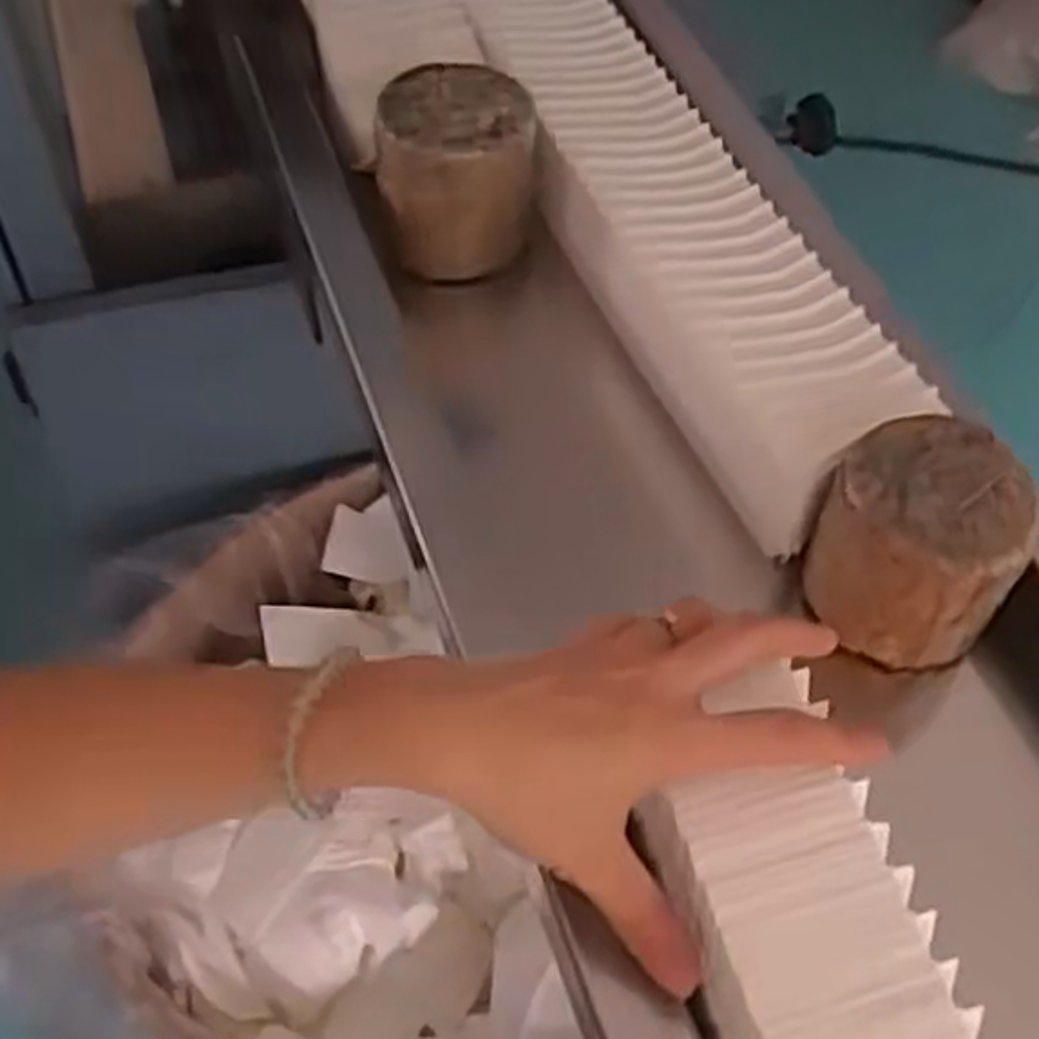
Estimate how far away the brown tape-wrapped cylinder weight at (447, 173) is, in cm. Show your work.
Endpoints: (456, 62), (456, 284)
Actual span ≈ 13.5 cm
Span in the image = 284 - 62 = 222 px
Focal length ≈ 1220 px
Depth = focal length · actual span / span in the image = 1220 · 13.5 / 222 = 74.2 cm
